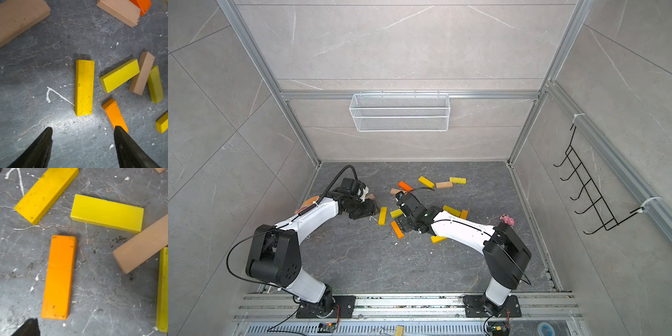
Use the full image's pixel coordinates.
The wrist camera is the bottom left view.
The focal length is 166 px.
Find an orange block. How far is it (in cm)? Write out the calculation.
Pixel: (59, 278)
Endpoints: (46, 275), (72, 279)
Span in pixels = √((72 - 46)² + (279 - 275)²) = 26 px
Actual span ≈ 3.0 cm
Distance from the camera = focal length × actual span / span in pixels = 166 × 3.0 / 26 = 19.2 cm
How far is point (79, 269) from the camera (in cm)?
20.7
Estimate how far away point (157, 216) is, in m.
0.227
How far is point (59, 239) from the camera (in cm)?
19.9
